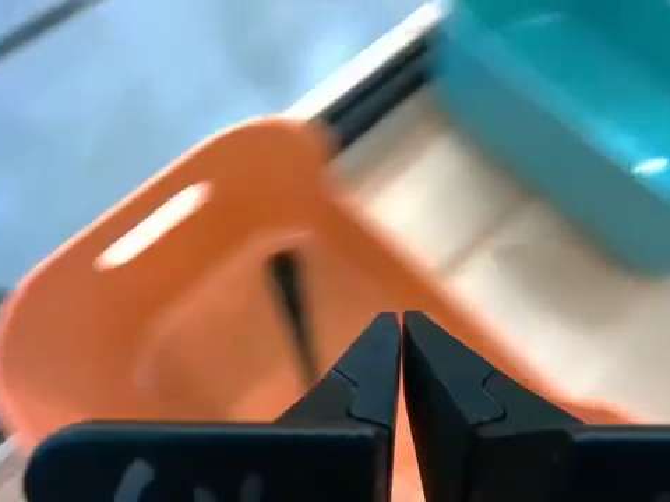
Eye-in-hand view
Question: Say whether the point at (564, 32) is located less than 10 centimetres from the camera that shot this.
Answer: No

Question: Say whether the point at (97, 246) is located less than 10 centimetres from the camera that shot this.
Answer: No

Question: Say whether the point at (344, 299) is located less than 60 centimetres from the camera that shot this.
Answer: Yes

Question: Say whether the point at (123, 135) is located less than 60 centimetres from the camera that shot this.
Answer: No

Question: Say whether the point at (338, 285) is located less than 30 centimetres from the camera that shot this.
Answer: Yes

